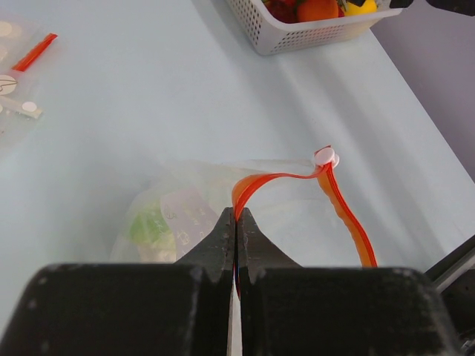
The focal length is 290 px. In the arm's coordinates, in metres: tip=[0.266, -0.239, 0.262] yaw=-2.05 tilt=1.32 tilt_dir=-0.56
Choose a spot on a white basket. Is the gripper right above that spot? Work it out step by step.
White basket: at (271, 36)
Spot straight below the gripper: (179, 271)
Error right in the picture ≈ 0.112 m
Error up in the picture ≈ 0.372 m
Picture right, in the arm's axes = (cos(yaw), sin(yaw)) = (cos(-2.05), sin(-2.05)) = (-0.461, -0.887)
Picture up, in the arm's axes = (-sin(yaw), cos(yaw)) = (0.887, -0.461)
Move = error right * picture right + error up * picture up = 0.112 * (-0.461, -0.887) + 0.372 * (0.887, -0.461) = (0.278, -0.271) m
New position = tip + move = (0.266, -0.239) + (0.278, -0.271) = (0.544, -0.510) m
Length of the move = sqrt(0.278^2 + (-0.271)^2) = 0.388 m
Lined up (within 0.02 m)? 0.388 >= 0.02, so no
